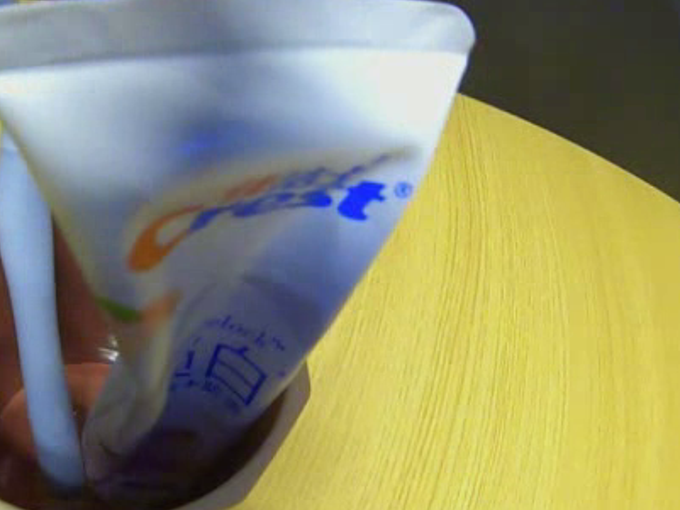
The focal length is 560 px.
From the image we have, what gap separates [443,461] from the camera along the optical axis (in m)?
0.234

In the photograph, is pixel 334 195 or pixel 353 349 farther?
pixel 353 349

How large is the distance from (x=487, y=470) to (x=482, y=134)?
0.312 m

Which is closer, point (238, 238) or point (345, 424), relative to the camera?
point (238, 238)

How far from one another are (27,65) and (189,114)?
1.5cm

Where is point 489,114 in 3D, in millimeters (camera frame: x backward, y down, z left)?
(-487, -143, -151)

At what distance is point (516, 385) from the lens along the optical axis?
0.277m

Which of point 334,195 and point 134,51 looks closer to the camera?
point 134,51

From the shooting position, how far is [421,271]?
0.313 metres

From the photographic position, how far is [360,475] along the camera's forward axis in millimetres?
217

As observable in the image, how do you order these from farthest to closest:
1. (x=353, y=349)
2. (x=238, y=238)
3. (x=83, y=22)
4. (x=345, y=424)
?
1. (x=353, y=349)
2. (x=345, y=424)
3. (x=238, y=238)
4. (x=83, y=22)

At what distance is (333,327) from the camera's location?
268mm

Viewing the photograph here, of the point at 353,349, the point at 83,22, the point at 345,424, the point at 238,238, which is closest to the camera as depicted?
the point at 83,22

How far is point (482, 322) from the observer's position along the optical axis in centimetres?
29.9

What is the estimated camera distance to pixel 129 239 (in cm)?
5.3

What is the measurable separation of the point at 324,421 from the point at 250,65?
208mm

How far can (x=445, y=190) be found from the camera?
0.377 meters

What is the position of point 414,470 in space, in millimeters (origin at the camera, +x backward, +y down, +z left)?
(-227, 102, -41)

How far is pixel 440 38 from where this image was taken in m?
0.052

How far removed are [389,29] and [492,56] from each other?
47.1 cm

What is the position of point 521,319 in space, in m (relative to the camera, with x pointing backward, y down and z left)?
(-0.311, 0.037, -0.111)

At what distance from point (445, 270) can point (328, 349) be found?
10.1 centimetres

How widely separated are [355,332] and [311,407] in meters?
0.051
